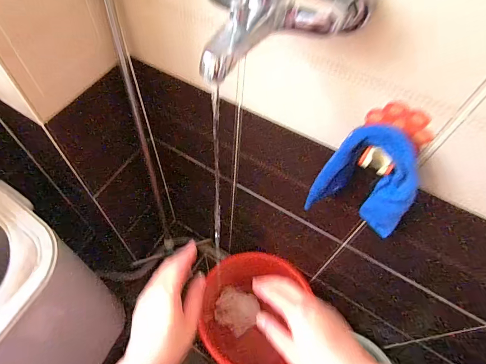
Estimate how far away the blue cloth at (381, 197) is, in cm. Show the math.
Opposite edges: (402, 131), (368, 225)
Physical size ≈ 16.3 cm
Size in the image = √((402 − 368)² + (225 − 131)²) = 100 px
Focal length ≈ 320 px
Distance from the camera = focal length × physical size / size in the image = 320 × 16.3 / 100 = 52.2 cm
